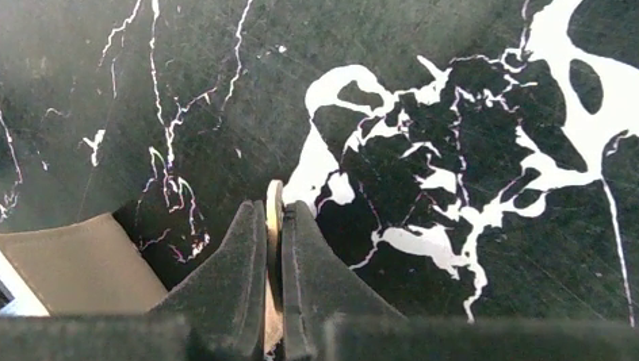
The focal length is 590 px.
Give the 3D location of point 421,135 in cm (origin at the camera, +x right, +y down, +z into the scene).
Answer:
(2.1, -1.0, 12.6)

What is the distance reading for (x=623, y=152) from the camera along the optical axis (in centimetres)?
10.6

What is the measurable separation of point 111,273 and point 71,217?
4.8cm

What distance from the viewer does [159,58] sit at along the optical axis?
15.8 centimetres

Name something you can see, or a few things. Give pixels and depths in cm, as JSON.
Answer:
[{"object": "orange-yellow card", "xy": [274, 200], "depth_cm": 14.2}, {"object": "holder", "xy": [68, 267], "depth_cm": 16.5}]

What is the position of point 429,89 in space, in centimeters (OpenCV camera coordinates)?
(2.2, -1.9, 12.0)

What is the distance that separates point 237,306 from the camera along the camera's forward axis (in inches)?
3.21

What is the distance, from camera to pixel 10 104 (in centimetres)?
20.8

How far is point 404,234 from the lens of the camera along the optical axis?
13.9 cm

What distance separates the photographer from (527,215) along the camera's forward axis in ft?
0.40

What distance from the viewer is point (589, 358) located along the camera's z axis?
33mm

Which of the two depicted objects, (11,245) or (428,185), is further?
(11,245)

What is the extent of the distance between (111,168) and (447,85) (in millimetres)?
119

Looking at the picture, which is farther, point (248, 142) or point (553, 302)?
point (248, 142)

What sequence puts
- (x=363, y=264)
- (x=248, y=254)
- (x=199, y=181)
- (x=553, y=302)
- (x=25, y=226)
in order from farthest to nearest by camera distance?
(x=25, y=226) → (x=199, y=181) → (x=363, y=264) → (x=553, y=302) → (x=248, y=254)

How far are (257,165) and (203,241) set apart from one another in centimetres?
3.8

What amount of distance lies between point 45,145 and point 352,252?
0.12 metres

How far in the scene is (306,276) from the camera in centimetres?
9.5
